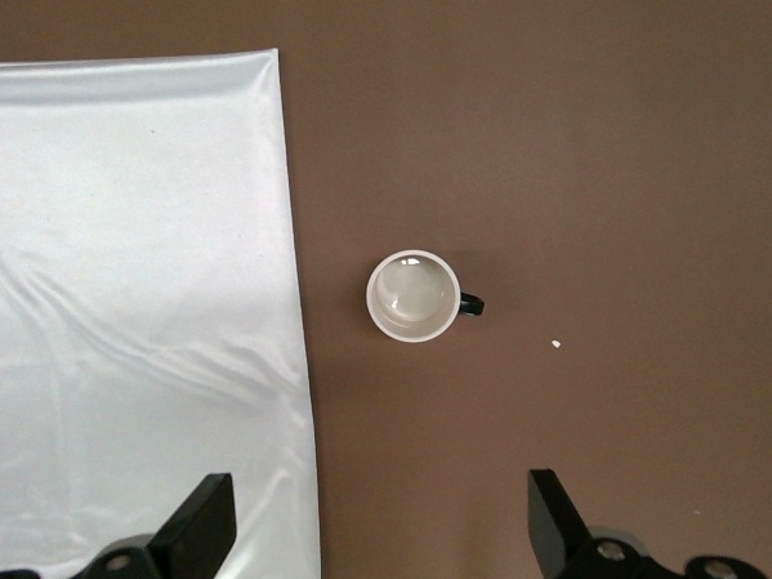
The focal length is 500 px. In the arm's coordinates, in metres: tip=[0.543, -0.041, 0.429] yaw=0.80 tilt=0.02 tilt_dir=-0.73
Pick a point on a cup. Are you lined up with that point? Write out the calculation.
Cup: pixel (416, 298)
Where the gripper would land: (402, 300)
Gap right in the picture ≈ 0.018 m
Gap up in the picture ≈ 0.002 m
Picture right, in the arm's axes = (cos(yaw), sin(yaw)) = (cos(0.80), sin(0.80)) = (0.697, 0.717)
Picture up, in the arm's axes = (-sin(yaw), cos(yaw)) = (-0.717, 0.697)
Move = gap right × picture right + gap up × picture up = 0.018 × (0.697, 0.717) + 0.002 × (-0.717, 0.697) = (0.011, 0.014) m
Target = tip + move = (0.543, -0.041) + (0.011, 0.014) = (0.554, -0.027) m
Distance to move = √(0.011² + 0.014²) = 0.018 m
Lined up (within 0.02 m)? 0.018 < 0.02, so yes
